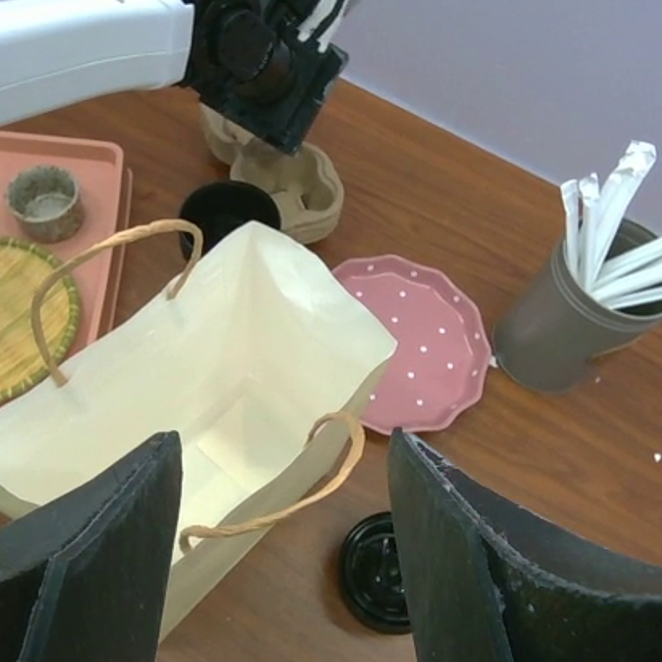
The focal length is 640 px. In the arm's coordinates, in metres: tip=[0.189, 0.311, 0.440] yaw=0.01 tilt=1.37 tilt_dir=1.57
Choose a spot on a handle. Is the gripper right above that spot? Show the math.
Handle: pixel (58, 374)
Spot straight below the gripper: (247, 633)
Gap right in the picture ≈ -0.103 m
Gap up in the picture ≈ 0.093 m
Picture right, in the arm's axes = (cos(yaw), sin(yaw)) = (cos(0.01), sin(0.01)) = (1.000, 0.010)
Picture up, in the arm's axes = (-sin(yaw), cos(yaw)) = (-0.010, 1.000)
Move = gap right * picture right + gap up * picture up = -0.103 * (1.000, 0.010) + 0.093 * (-0.010, 1.000) = (-0.104, 0.092) m
Target = tip + move = (0.189, 0.311) + (-0.104, 0.092) = (0.085, 0.403) m
Length of the move = sqrt((-0.104)^2 + 0.092^2) = 0.139 m
Lined up (within 0.02 m)? 0.139 >= 0.02, so no
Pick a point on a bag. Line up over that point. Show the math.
Bag: pixel (252, 353)
Spot straight below the gripper: (247, 633)
Gap right in the picture ≈ -0.005 m
Gap up in the picture ≈ 0.199 m
Picture right, in the arm's axes = (cos(yaw), sin(yaw)) = (cos(0.01), sin(0.01)) = (1.000, 0.010)
Picture up, in the arm's axes = (-sin(yaw), cos(yaw)) = (-0.010, 1.000)
Move = gap right * picture right + gap up * picture up = -0.005 * (1.000, 0.010) + 0.199 * (-0.010, 1.000) = (-0.007, 0.199) m
Target = tip + move = (0.189, 0.311) + (-0.007, 0.199) = (0.182, 0.510) m
Length of the move = sqrt((-0.007)^2 + 0.199^2) = 0.199 m
Lined up already (within 0.02 m)? 0.199 >= 0.02, so no
